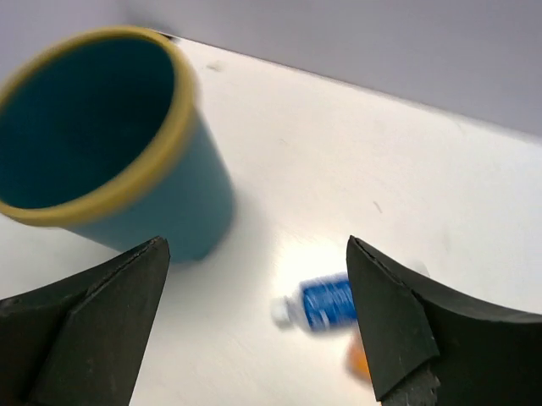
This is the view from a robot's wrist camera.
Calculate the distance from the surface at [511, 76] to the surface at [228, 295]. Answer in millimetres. ~525 mm.
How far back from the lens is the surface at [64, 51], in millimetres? ~403 mm.
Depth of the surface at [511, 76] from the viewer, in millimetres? ~474 mm.
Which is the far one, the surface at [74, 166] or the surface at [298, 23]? The surface at [298, 23].
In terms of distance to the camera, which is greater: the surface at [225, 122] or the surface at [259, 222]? The surface at [225, 122].
